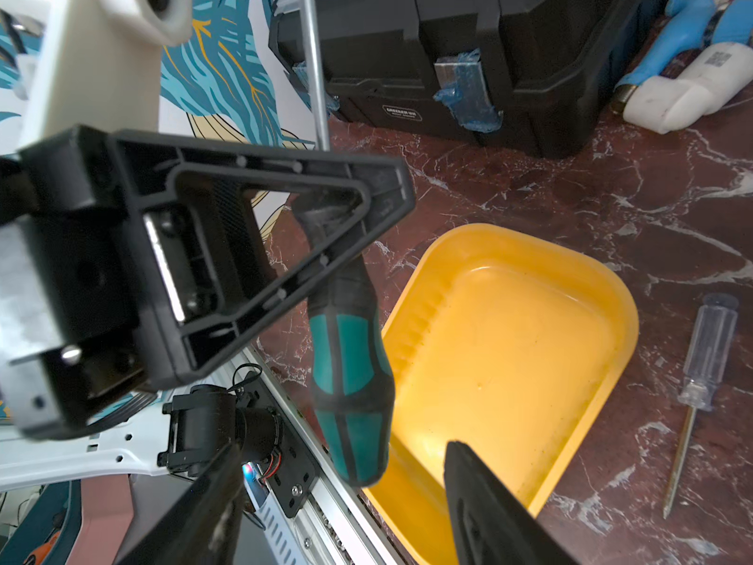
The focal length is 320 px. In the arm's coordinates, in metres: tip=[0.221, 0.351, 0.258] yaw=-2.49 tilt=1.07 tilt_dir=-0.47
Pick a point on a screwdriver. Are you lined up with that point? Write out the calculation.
Screwdriver: at (717, 316)
Where the gripper would land if lowered straight down: (363, 458)
Gap right in the image ≈ 0.140 m
Gap up in the image ≈ 0.078 m
Image right, in the arm's axes = (cos(yaw), sin(yaw)) = (cos(-2.49), sin(-2.49)) = (-0.795, -0.606)
Image up, in the arm's axes = (-sin(yaw), cos(yaw)) = (0.606, -0.795)
Move = gap right · image right + gap up · image up = 0.140 · (-0.795, -0.606) + 0.078 · (0.606, -0.795) = (-0.064, -0.147) m
New position = tip + move = (0.221, 0.351) + (-0.064, -0.147) = (0.157, 0.204) m
Distance to move = √((-0.064)² + (-0.147)²) = 0.160 m
Lined up (within 0.02 m)? 0.160 ≥ 0.02, so no
